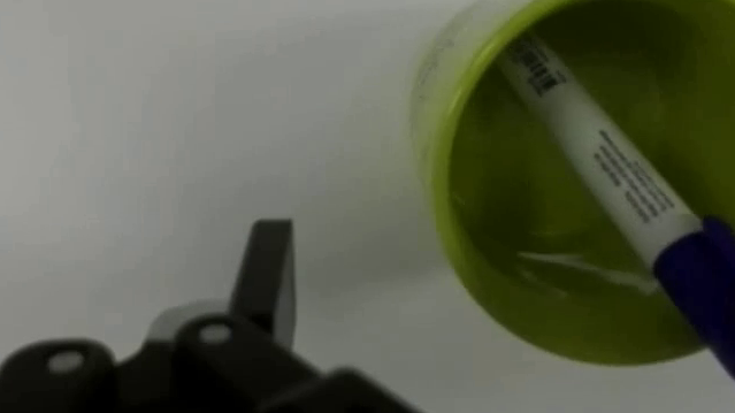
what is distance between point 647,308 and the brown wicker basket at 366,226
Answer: brown wicker basket not visible
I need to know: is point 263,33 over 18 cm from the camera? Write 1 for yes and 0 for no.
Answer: 1
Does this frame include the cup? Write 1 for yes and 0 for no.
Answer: 1
